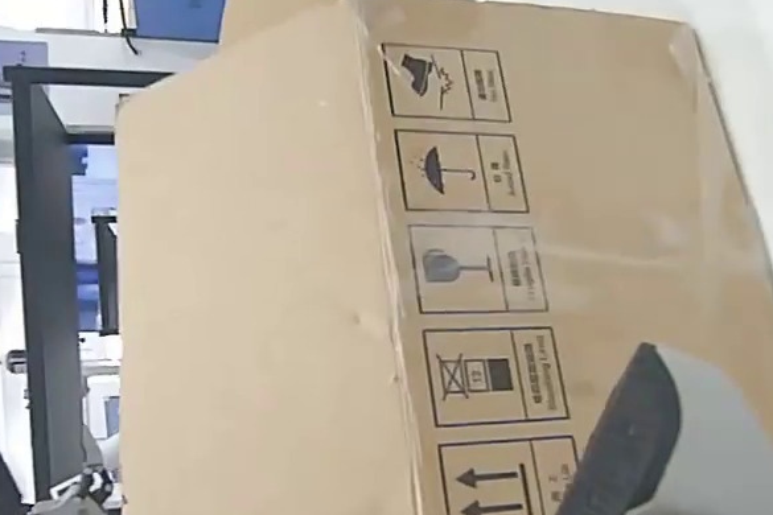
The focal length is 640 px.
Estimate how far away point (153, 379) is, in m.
0.257
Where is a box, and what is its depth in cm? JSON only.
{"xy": [402, 230], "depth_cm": 22.6}
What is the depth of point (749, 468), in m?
0.078
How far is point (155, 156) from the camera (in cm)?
27.5
